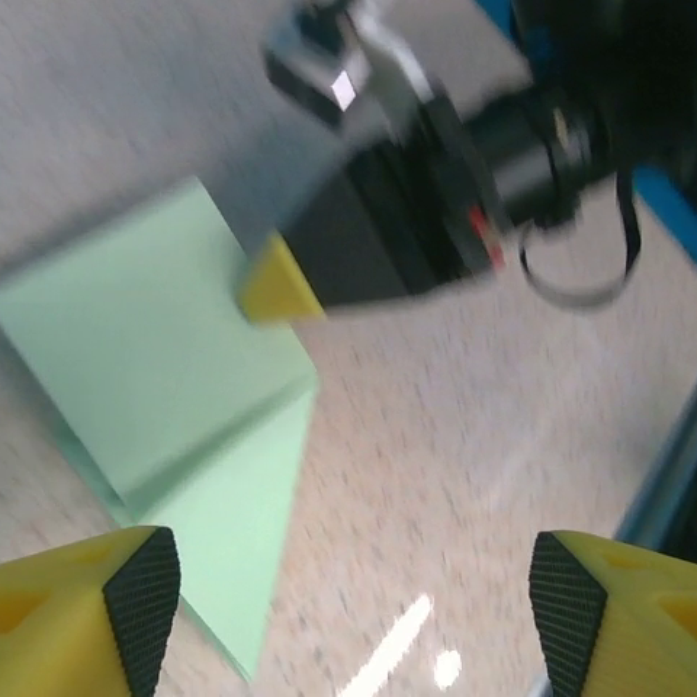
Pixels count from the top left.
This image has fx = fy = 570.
Which way to the paper near (x=150, y=355) from the tool tip, left or right?
left
What advance is still needed to bring the fingertips level with the paper near (x=150, y=355), in inches?
5.4
